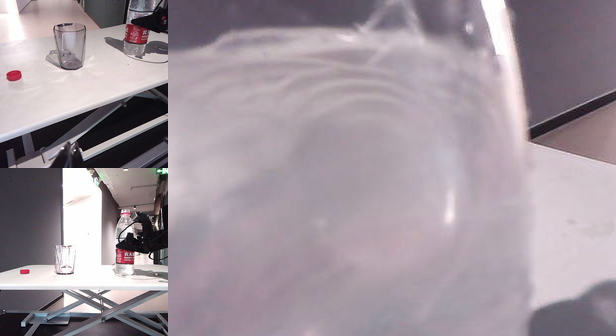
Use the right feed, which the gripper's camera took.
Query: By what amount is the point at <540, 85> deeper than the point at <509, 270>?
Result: 1.594 m.
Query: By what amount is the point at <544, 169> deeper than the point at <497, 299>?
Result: 0.104 m.
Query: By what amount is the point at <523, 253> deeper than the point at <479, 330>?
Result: 0.046 m.
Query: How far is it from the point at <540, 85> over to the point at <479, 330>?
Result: 1.775 m.
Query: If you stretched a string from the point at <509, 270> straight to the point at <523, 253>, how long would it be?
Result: 0.017 m.
